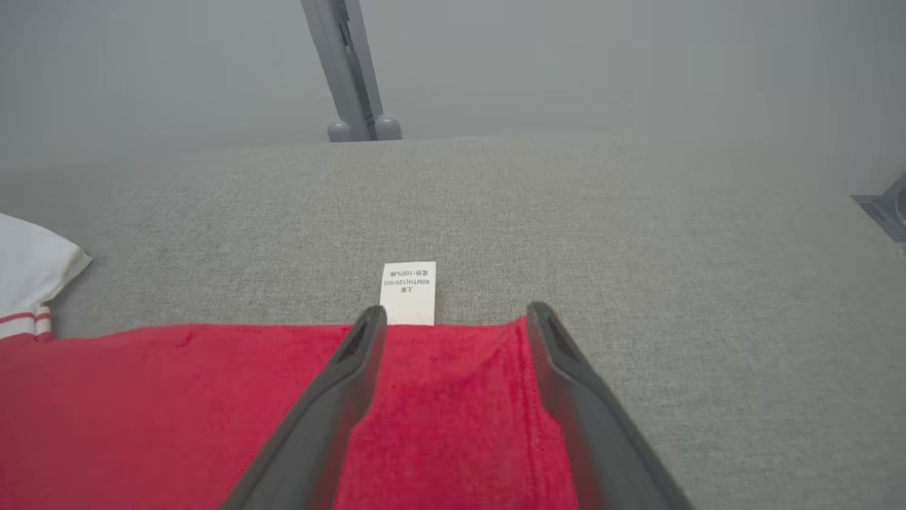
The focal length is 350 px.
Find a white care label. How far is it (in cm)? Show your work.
Position in the image: (408, 292)
Edge pixels: (408, 262), (408, 324)
Apparent size = 324 - 262 = 62 px
Physical size ≈ 2.9 cm
Depth = focal length × physical size / apparent size = 350 × 2.9 / 62 = 16.4 cm
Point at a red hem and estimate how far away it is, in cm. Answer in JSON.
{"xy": [453, 396], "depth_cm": 14.0}
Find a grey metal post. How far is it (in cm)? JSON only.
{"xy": [347, 71], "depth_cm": 48.8}
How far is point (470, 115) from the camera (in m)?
0.53
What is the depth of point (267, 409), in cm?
14.1
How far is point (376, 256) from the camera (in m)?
0.20
